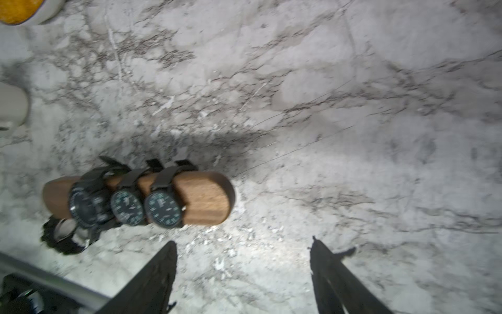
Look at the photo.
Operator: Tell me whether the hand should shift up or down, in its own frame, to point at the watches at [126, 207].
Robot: It's down.
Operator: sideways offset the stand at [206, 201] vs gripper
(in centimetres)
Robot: I'd say 4 centimetres to the left.
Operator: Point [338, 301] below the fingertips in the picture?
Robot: Yes.
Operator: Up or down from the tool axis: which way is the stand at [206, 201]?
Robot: The gripper should go down.
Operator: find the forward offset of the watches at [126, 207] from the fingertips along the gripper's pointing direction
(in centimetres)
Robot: About 8 centimetres, forward only.
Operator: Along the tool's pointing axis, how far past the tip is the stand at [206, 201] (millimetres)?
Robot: 70 millimetres along the approach axis.
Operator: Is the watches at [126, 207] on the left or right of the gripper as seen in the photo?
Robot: The watches at [126, 207]? left.
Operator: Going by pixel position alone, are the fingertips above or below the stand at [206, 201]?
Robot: In the photo, the fingertips are below the stand at [206, 201].
